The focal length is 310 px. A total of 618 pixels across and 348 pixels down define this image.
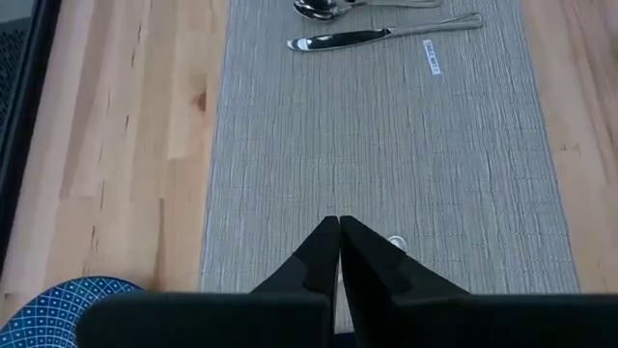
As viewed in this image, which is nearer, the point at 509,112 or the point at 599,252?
the point at 599,252

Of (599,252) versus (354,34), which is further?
(354,34)

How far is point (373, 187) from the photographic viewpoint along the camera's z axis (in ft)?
1.098

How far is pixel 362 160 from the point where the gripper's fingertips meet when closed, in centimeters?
24.2

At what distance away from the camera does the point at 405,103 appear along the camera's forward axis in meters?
0.359

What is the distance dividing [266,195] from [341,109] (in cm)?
13.2

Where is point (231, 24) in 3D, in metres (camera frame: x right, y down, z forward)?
(-0.110, -0.208, 0.423)

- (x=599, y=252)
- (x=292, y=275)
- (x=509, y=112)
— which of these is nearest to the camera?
(x=292, y=275)

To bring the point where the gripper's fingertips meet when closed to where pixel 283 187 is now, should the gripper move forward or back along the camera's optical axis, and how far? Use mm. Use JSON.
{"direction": "forward", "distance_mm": 236}

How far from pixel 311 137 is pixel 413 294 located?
1.019 feet

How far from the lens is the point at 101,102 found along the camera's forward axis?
0.406 m

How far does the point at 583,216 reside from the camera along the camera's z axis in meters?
0.306

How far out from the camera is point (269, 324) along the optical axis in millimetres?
35

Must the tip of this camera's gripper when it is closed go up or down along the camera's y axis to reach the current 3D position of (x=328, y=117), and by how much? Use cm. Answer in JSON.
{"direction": "up", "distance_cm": 8.9}

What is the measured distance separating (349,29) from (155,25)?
27.2 centimetres

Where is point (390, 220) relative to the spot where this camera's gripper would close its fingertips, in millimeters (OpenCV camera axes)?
(71, 25, 213)

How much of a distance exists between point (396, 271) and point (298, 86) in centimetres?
34.3

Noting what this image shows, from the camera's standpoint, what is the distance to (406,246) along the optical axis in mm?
313

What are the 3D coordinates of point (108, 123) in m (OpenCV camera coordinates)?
(-0.259, -0.069, 0.396)

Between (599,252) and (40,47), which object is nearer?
(599,252)

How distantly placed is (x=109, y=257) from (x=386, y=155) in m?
0.327

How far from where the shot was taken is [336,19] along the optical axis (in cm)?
40.5

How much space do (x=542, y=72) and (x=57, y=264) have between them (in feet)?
1.943

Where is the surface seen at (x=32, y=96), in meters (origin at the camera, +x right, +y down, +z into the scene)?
(-0.370, -0.108, 0.410)

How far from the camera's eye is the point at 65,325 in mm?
318

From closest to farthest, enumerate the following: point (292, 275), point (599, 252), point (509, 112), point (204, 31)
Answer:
point (292, 275)
point (599, 252)
point (509, 112)
point (204, 31)

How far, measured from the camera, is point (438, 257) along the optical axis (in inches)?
12.10
